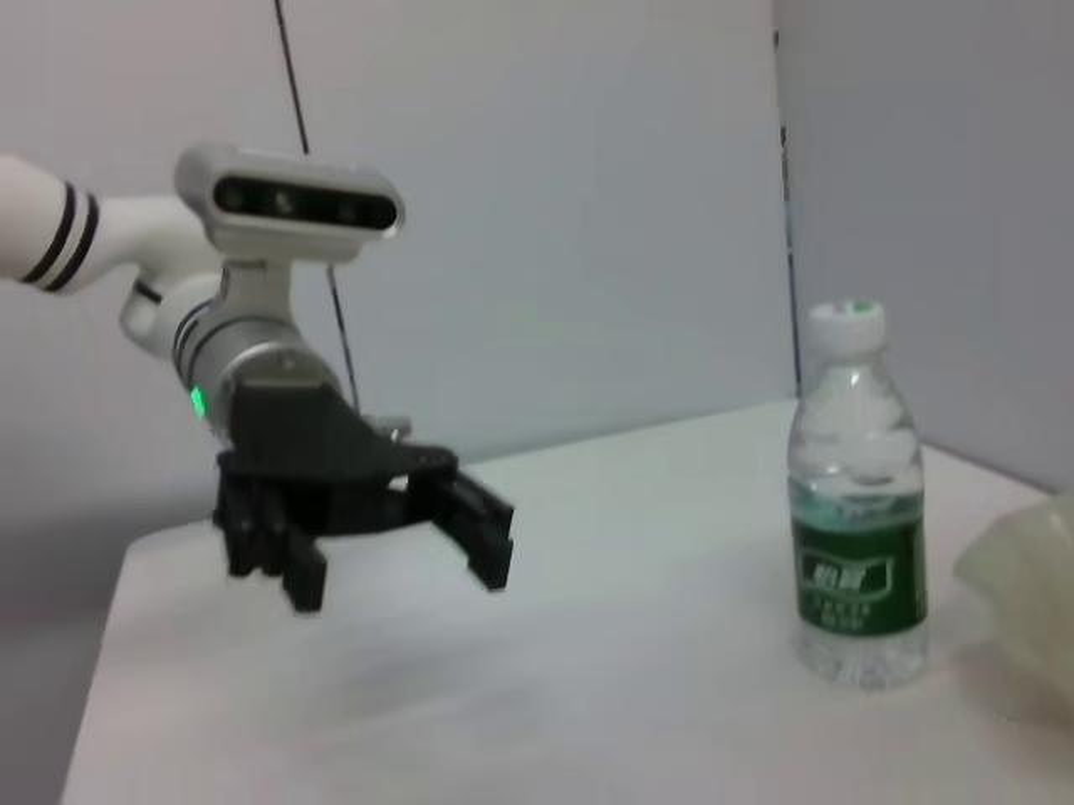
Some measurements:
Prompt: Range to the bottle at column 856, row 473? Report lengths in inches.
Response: It's roughly 18 inches from the lens.

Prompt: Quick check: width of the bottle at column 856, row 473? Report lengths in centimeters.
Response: 6 centimeters

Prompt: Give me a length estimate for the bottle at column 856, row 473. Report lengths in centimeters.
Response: My estimate is 18 centimeters.

